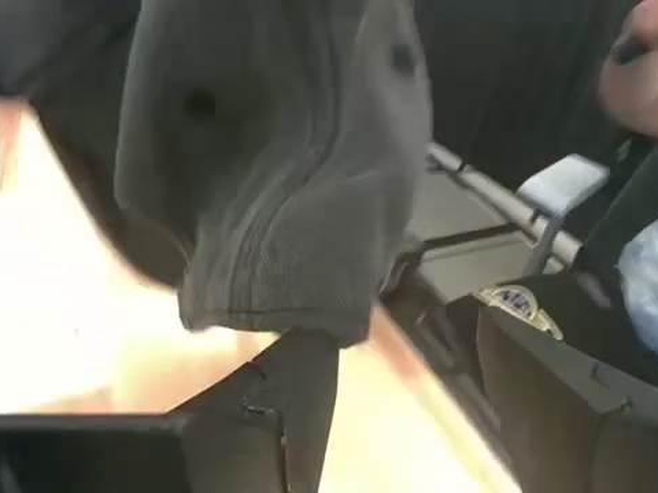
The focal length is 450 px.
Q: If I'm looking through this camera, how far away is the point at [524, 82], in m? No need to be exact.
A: Approx. 1.96 m
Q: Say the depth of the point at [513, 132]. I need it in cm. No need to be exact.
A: Approx. 208 cm
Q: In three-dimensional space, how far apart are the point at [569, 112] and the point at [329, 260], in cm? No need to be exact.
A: Approx. 206 cm
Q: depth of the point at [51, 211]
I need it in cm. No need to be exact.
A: Approx. 39 cm
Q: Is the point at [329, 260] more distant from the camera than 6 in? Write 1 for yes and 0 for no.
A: 0
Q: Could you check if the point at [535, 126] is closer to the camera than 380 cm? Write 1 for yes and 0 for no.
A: 1
